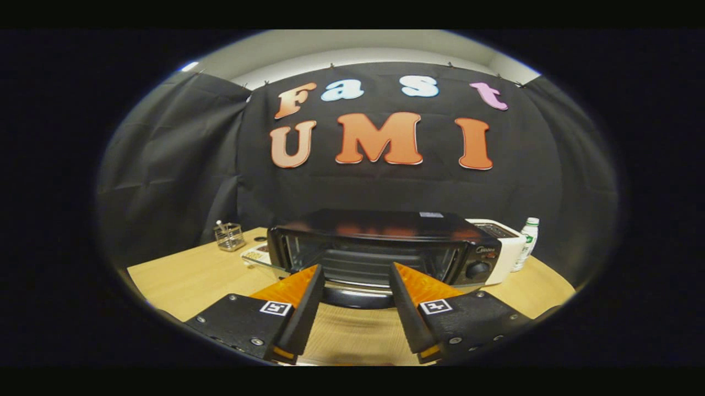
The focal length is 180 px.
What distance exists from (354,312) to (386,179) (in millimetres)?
643

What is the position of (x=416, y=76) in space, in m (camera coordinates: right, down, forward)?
(0.303, -0.756, 0.654)

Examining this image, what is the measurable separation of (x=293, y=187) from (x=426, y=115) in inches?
31.39

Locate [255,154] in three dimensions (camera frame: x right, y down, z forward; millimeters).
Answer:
(-650, -369, 977)

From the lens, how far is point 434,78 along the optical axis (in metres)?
0.631

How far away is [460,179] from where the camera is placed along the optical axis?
2.314ft

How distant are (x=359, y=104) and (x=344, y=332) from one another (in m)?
0.971

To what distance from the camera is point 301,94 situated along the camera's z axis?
82.7 cm

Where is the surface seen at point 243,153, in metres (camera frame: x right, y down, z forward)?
(-0.771, -0.402, 1.003)

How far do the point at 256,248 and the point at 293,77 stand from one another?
114.9 centimetres

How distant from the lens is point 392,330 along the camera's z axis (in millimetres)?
233

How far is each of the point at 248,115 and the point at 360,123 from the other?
840 millimetres

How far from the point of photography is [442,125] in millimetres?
679

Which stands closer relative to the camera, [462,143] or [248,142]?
[462,143]

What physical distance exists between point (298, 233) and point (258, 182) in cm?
92.9

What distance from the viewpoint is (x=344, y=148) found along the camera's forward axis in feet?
2.677

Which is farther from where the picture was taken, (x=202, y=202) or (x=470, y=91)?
(x=202, y=202)

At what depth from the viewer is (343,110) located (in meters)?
0.783

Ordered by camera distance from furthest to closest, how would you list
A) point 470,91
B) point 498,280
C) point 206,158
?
point 206,158 > point 470,91 > point 498,280

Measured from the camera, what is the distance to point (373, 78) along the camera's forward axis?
711 mm

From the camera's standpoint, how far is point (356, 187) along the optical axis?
2.753 feet

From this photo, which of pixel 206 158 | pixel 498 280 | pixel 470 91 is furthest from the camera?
pixel 206 158

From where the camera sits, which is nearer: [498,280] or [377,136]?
[498,280]
